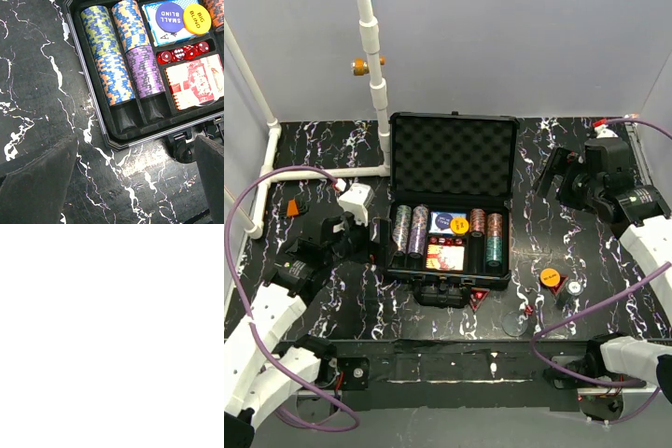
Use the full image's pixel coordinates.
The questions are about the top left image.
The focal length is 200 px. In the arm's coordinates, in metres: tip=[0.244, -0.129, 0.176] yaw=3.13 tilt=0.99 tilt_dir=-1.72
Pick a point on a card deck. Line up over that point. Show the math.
Card deck: pixel (196, 81)
Going straight down, the gripper lands at: (118, 136)
Gap right in the picture ≈ 0.115 m
Gap up in the picture ≈ 0.079 m
Picture right, in the arm's axes = (cos(yaw), sin(yaw)) = (cos(3.13), sin(3.13)) = (-1.000, 0.012)
Picture up, in the arm's axes = (-sin(yaw), cos(yaw)) = (-0.012, -1.000)
Move = gap right × picture right + gap up × picture up = 0.115 × (-1.000, 0.012) + 0.079 × (-0.012, -1.000) = (-0.116, -0.078) m
New position = tip + move = (0.244, -0.129) + (-0.116, -0.078) = (0.128, -0.207) m
Length of the move = √((-0.116)² + (-0.078)²) = 0.140 m
Already lined up (within 0.02 m)? 0.140 ≥ 0.02, so no
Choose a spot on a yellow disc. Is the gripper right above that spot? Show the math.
Yellow disc: pixel (196, 19)
Going straight down, the gripper lands at: (118, 136)
Gap right in the picture ≈ 0.118 m
Gap up in the picture ≈ 0.177 m
Picture right, in the arm's axes = (cos(yaw), sin(yaw)) = (cos(3.13), sin(3.13)) = (-1.000, 0.012)
Picture up, in the arm's axes = (-sin(yaw), cos(yaw)) = (-0.012, -1.000)
Move = gap right × picture right + gap up × picture up = 0.118 × (-1.000, 0.012) + 0.177 × (-0.012, -1.000) = (-0.120, -0.176) m
New position = tip + move = (0.244, -0.129) + (-0.120, -0.176) = (0.124, -0.305) m
Length of the move = √((-0.120)² + (-0.176)²) = 0.213 m
Lined up (within 0.02 m)? 0.213 ≥ 0.02, so no
